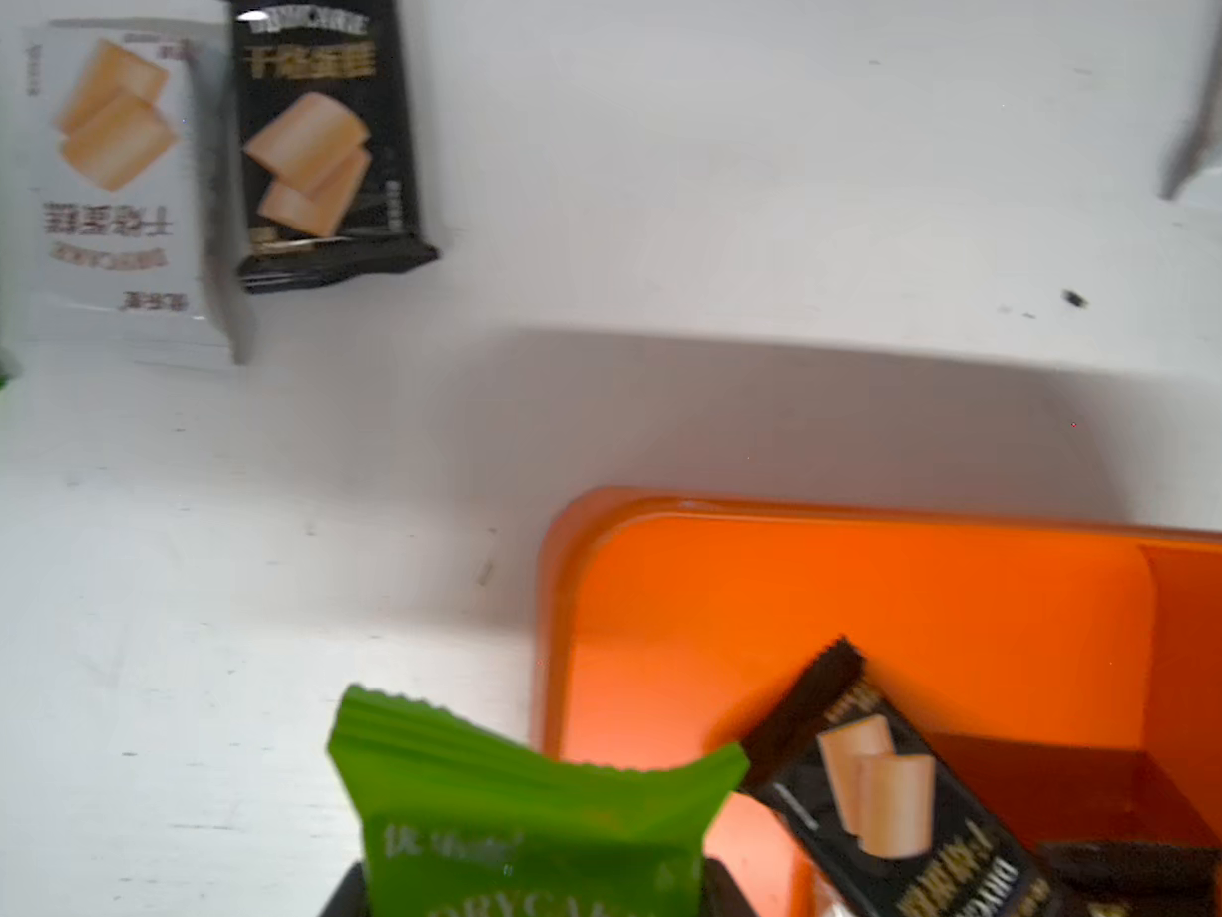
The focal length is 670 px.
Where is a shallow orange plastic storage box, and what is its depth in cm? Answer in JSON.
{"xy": [1211, 650], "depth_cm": 18.2}
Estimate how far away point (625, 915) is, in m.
0.07
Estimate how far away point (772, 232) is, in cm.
19.0
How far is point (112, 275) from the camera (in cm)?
16.8
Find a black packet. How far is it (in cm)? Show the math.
Location: (313, 5)
Edges: (236, 124), (406, 97)
Size in the image = sqrt((406 - 236)^2 + (124 - 97)^2) = 172 px
Actual size: about 4.2 cm
Distance = focal length * actual size / size in the image = 670 * 4.2 / 172 = 16.4 cm
